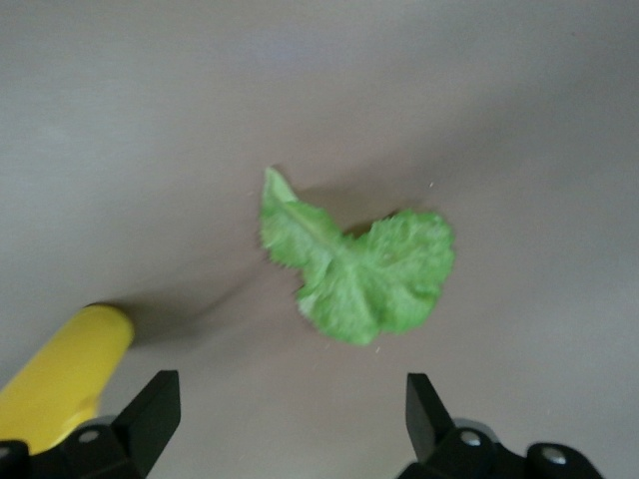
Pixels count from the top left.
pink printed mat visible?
No.
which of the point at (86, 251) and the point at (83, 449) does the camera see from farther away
point at (86, 251)
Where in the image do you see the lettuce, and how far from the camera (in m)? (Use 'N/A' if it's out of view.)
(354, 269), 0.292 m
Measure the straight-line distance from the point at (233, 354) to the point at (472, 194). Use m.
0.233
